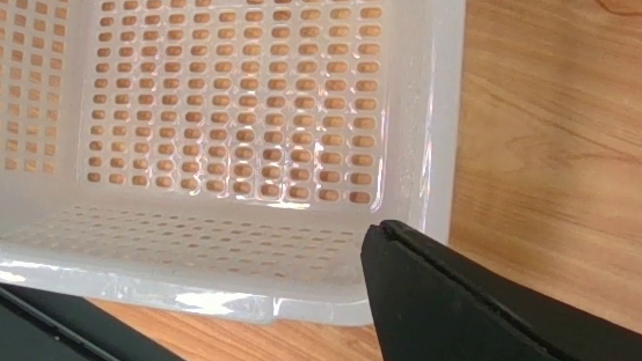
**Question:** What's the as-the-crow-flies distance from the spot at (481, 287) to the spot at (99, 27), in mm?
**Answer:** 378 millimetres

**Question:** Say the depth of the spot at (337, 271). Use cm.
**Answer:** 31.6 centimetres

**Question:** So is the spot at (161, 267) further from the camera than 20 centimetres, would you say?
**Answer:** yes

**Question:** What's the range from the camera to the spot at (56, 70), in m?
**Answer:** 0.424 metres

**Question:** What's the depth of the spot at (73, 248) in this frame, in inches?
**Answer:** 13.2 inches

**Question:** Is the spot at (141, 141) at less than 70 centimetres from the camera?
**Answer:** yes

